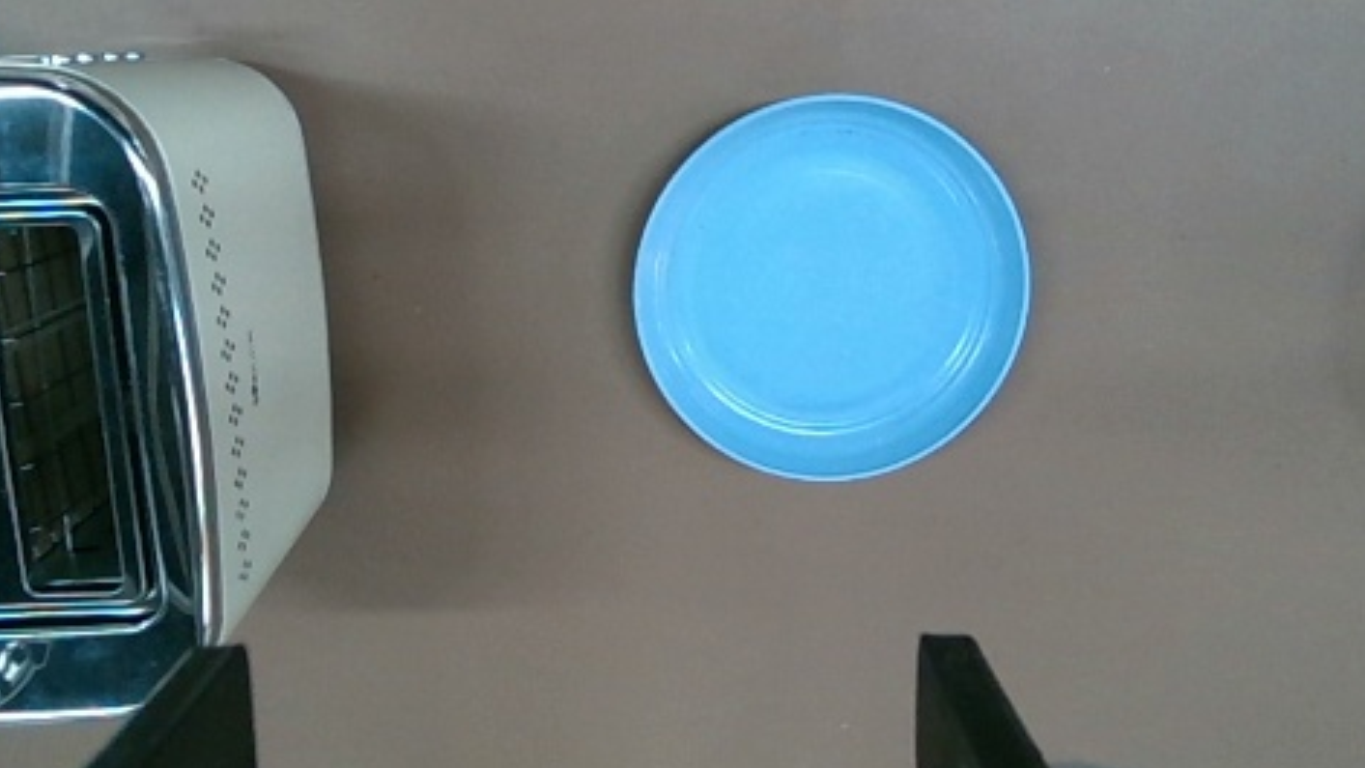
In the photo, the toaster appears, relative to the plate at pixel (833, 259), more to the left.
Camera depth of the toaster relative to the plate at pixel (833, 259): closer.
